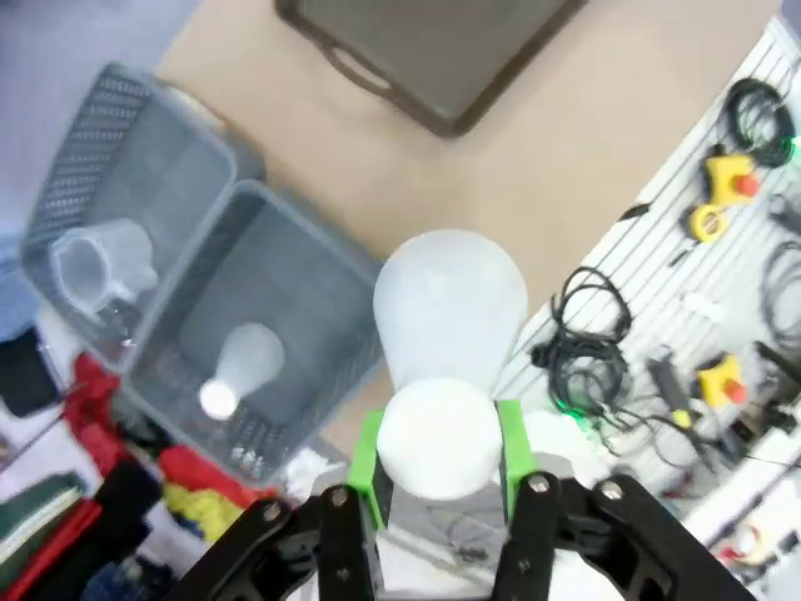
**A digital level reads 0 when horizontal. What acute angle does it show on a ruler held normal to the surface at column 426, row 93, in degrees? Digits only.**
88

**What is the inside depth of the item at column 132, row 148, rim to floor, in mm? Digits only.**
116

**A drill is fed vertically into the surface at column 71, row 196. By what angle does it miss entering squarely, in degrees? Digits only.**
86

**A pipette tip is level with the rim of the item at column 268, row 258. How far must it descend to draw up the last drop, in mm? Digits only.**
120

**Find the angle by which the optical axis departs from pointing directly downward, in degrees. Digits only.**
18

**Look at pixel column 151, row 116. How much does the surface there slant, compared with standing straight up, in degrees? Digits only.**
89

